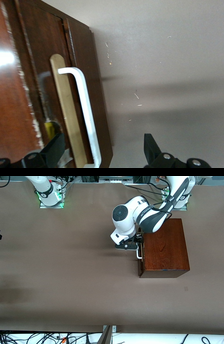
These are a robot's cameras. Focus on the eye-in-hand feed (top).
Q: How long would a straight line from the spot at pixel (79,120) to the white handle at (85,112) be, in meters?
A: 0.039
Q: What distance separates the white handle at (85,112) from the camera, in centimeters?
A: 18.6
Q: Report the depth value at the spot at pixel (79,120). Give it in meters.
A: 0.216
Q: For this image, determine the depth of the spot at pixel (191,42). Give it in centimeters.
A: 27.6
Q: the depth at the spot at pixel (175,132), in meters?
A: 0.322
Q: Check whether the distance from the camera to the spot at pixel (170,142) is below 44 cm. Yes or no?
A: Yes.
